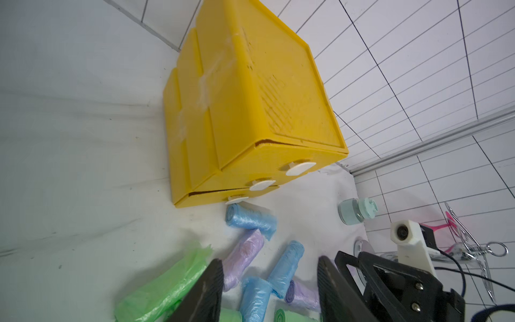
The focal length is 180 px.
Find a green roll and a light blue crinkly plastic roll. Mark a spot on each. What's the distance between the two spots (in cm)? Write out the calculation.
Green roll: pixel (158, 296), depth ≈ 21.1 cm
Light blue crinkly plastic roll: pixel (256, 287), depth ≈ 30.4 cm
Offset across the image ≈ 12.2 cm
Depth offset = 30.4 − 21.1 = 9.3 cm
Distance = √(offset across the image² + depth offset²) = √(12.2² + 9.3²) = 15.3 cm
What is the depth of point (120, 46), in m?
0.324
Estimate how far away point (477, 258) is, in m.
0.458
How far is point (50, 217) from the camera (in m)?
0.200
